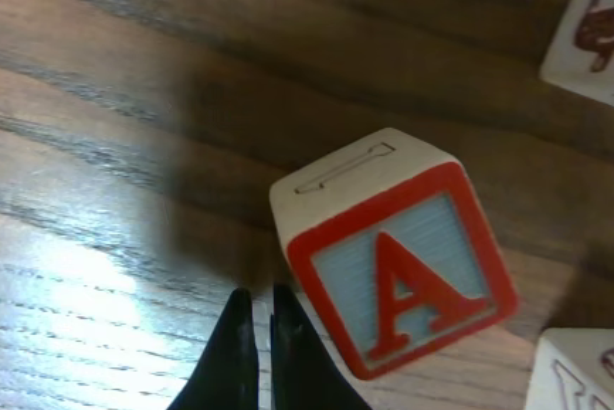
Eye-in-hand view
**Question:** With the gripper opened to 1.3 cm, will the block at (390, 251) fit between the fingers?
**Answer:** nope

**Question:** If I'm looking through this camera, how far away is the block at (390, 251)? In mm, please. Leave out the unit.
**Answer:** 70

